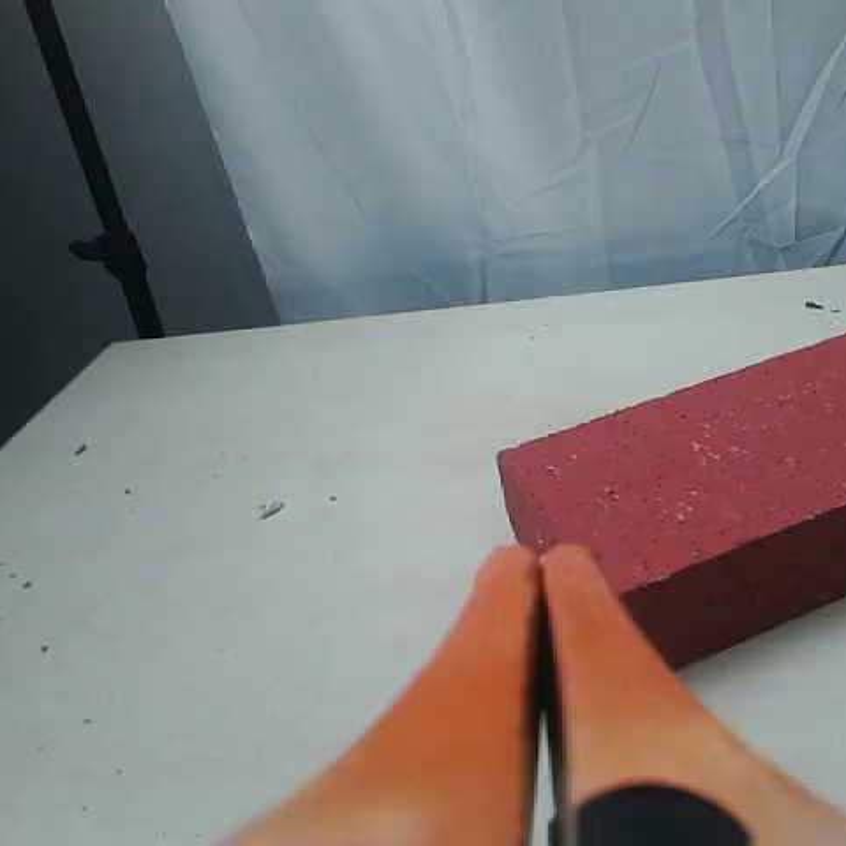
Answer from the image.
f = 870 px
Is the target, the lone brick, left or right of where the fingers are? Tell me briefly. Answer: Confirmed: right.
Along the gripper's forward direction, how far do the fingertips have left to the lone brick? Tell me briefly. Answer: 234mm more.
